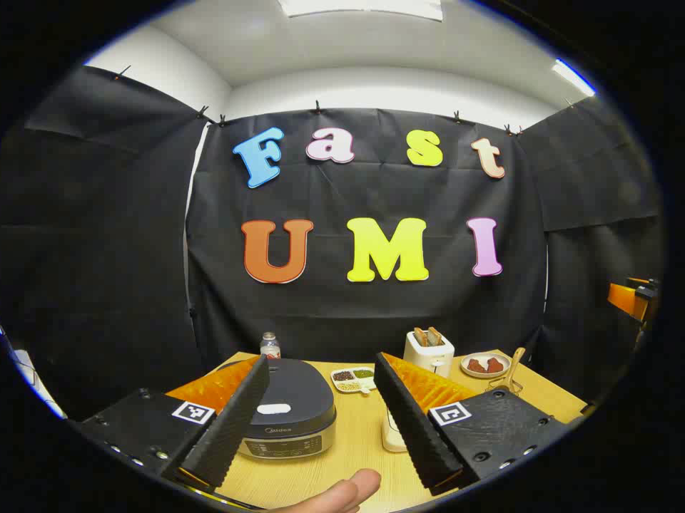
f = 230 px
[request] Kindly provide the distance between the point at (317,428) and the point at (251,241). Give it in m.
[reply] 0.780 metres.
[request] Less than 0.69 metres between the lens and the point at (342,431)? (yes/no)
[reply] Yes.
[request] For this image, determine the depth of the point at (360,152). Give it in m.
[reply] 0.894 metres.
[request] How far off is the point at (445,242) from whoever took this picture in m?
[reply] 0.864 metres.
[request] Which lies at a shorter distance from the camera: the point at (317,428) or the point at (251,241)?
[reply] The point at (317,428).
